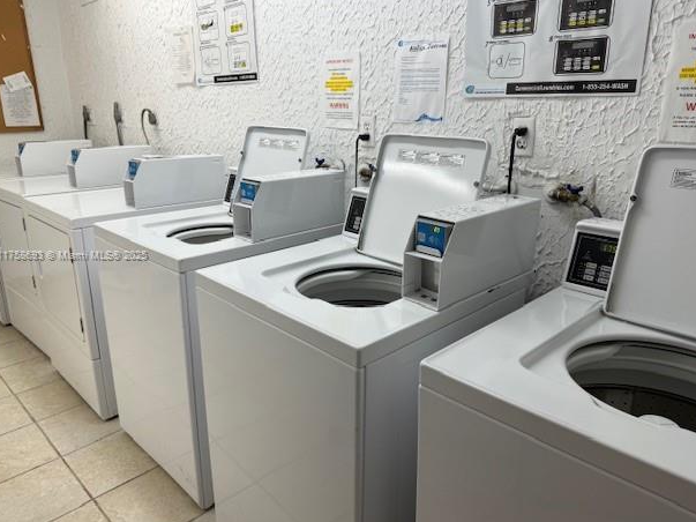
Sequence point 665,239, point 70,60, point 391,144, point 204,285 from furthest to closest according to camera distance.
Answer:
point 70,60 > point 391,144 > point 204,285 > point 665,239

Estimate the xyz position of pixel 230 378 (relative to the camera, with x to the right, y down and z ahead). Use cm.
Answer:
(-33, 33, 147)

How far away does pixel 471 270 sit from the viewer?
4.35 feet

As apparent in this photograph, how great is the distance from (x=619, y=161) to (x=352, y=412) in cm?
99

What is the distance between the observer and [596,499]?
774 mm

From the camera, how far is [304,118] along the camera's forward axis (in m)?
2.33

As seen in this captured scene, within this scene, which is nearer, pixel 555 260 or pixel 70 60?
pixel 555 260

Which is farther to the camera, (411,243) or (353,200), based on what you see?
(353,200)

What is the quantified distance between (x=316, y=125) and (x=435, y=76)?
667 mm

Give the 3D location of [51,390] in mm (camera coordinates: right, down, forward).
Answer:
(-1554, 680, 2767)

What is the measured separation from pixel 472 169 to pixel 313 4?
108 cm

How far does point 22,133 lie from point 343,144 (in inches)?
128

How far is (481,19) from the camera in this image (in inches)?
63.2

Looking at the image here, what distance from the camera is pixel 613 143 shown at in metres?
1.41

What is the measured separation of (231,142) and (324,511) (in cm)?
203

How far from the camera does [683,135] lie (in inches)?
50.4

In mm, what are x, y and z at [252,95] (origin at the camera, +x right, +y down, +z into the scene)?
(-470, -814, 2565)

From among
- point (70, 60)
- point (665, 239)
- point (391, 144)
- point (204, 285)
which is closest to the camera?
point (665, 239)

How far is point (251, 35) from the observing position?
2458mm

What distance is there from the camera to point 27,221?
2.61 metres

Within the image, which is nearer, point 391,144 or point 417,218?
point 417,218

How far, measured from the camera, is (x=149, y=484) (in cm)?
208

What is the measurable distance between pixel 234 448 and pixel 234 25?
197 cm
